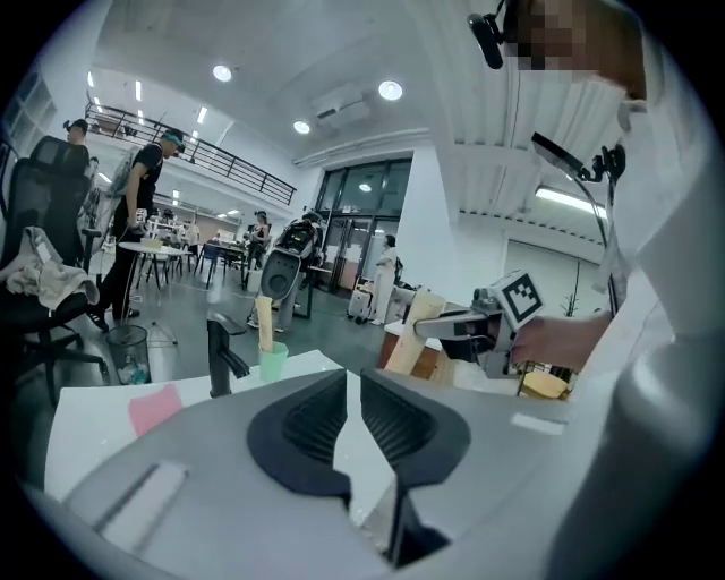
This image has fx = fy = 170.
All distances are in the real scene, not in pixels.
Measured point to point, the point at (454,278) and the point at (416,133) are 3.85 m apart.
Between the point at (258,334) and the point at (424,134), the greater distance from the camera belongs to the point at (424,134).
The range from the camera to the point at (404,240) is 3.83 m.
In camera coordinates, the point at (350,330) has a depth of 2.45 m.
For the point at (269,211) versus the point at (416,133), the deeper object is the point at (269,211).
